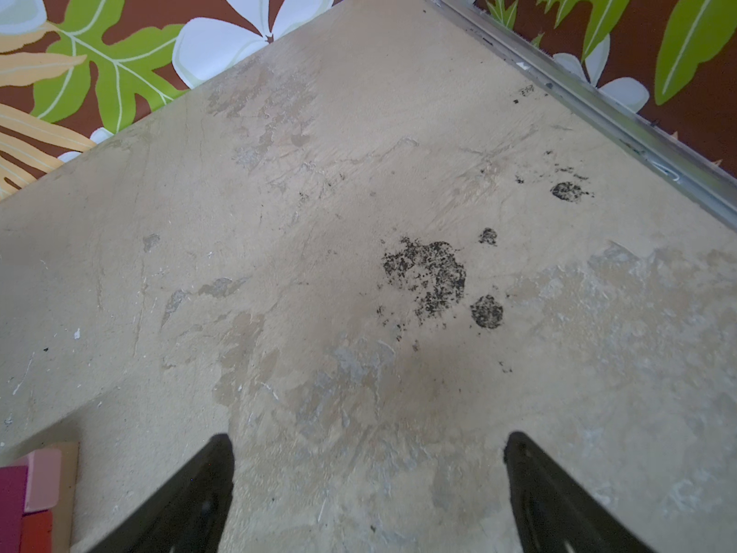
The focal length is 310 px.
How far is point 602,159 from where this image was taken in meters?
0.209

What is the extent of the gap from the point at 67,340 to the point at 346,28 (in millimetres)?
382

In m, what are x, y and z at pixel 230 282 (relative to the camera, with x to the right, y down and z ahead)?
(-0.104, 0.004, 0.234)

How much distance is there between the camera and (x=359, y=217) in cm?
23.3

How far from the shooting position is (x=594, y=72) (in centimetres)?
29.0

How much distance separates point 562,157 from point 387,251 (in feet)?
0.445

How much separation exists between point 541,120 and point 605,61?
0.382 ft

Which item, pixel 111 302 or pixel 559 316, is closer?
pixel 559 316

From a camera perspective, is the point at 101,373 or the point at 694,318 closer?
the point at 694,318

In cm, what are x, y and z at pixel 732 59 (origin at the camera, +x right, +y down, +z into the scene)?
(23.7, -13.2, 20.2)

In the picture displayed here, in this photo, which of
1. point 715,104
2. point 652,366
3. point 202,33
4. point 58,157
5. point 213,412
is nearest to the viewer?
point 652,366

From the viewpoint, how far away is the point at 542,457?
80mm

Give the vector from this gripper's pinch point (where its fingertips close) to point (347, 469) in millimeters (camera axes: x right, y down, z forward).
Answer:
(-10, 47, 73)

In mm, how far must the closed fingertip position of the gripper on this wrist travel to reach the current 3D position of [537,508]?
47

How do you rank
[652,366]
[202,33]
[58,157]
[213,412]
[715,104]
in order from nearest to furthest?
[652,366] < [213,412] < [715,104] < [202,33] < [58,157]

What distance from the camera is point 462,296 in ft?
0.631

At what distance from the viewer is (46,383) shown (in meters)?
0.233

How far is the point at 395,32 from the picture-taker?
12.48 inches

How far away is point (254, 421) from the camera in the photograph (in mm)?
189

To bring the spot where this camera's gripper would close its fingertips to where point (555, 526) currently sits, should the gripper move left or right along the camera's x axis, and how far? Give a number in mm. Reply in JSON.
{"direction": "right", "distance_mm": 44}

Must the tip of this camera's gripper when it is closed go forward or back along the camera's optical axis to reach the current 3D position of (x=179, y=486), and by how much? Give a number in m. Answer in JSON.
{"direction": "back", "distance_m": 0.022}

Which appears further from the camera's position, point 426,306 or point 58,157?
point 58,157

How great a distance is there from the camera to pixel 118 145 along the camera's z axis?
0.342 metres

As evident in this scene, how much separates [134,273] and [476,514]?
0.291 metres

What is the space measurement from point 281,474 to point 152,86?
42.7 centimetres

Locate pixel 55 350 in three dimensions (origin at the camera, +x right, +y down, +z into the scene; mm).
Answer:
(-248, 55, 244)

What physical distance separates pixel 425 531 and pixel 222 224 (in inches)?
9.53
